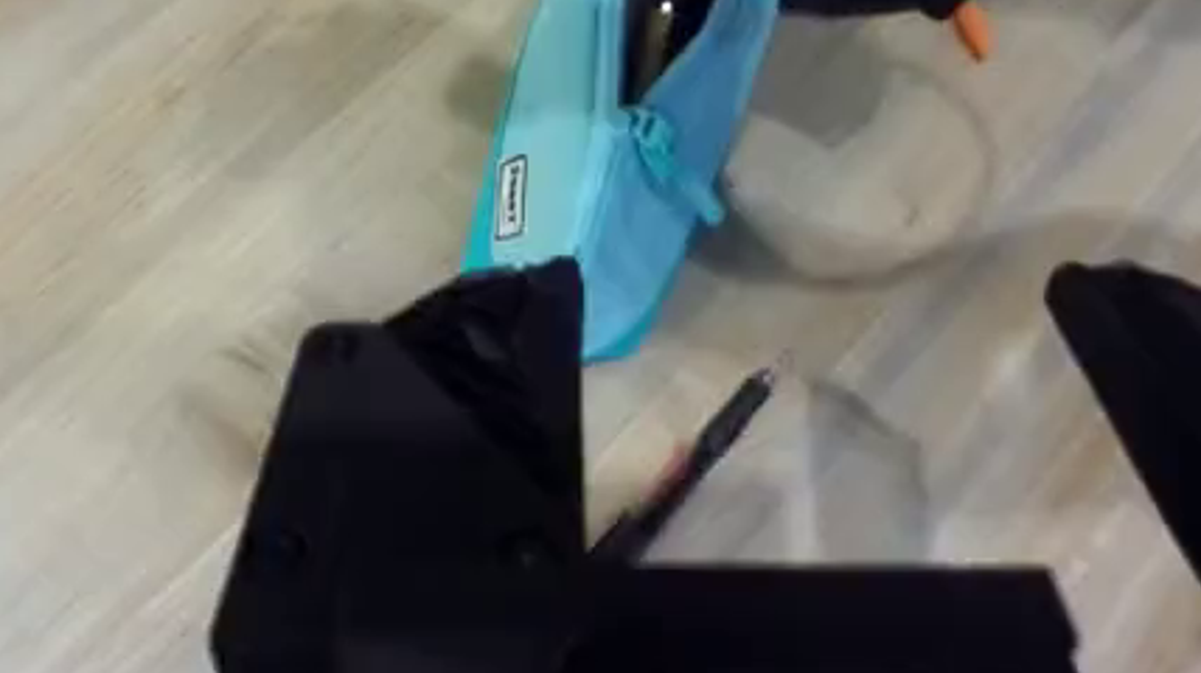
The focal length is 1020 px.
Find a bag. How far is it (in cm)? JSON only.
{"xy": [615, 133], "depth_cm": 34.2}
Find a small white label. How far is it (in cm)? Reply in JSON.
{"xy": [512, 175], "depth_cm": 39.1}
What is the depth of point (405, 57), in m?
0.46
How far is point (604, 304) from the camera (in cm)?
36.8
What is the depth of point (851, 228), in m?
0.44
